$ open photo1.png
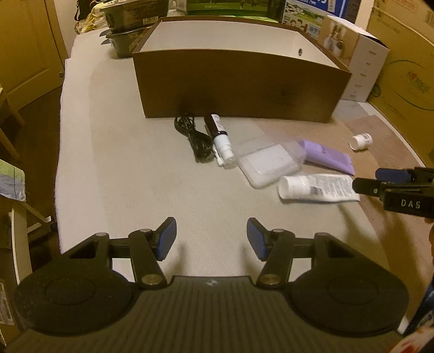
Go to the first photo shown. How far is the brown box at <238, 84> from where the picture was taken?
Depth: 10.8 in.

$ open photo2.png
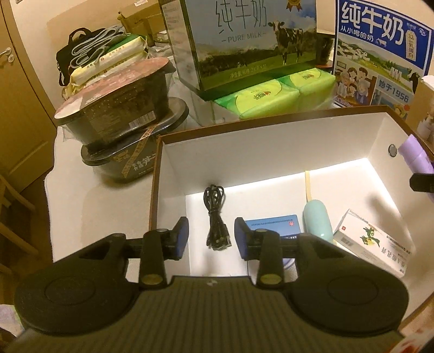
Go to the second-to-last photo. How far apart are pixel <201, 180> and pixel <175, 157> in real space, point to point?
Just about 2.1 in.

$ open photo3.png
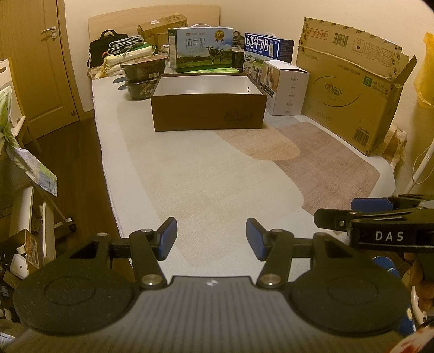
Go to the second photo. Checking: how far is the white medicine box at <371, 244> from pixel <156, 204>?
About 10.1 in.

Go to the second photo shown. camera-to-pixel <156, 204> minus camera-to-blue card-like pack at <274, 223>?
I'd say -1.6 in.

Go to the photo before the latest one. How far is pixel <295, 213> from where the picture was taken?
Approximately 10.3 in.

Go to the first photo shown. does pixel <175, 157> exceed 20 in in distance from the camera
No.

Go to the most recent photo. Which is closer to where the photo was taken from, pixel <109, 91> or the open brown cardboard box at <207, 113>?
The open brown cardboard box at <207, 113>, by the look of it.

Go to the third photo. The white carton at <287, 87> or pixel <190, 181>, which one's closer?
I'd say pixel <190, 181>.

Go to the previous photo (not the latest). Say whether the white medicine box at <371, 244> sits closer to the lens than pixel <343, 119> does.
Yes.

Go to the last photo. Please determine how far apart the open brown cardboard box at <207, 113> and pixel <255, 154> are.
roughly 7.3 in

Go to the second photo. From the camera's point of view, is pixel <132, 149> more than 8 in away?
Yes.

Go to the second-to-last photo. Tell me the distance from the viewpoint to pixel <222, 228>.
Roughly 9.7 in from the viewpoint.

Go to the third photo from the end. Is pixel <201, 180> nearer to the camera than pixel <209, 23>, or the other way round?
pixel <201, 180>

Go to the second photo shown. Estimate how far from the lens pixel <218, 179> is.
Roughly 11.3 in from the viewpoint.

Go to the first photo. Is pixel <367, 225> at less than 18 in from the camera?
Yes.

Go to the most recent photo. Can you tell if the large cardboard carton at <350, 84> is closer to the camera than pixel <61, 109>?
Yes.

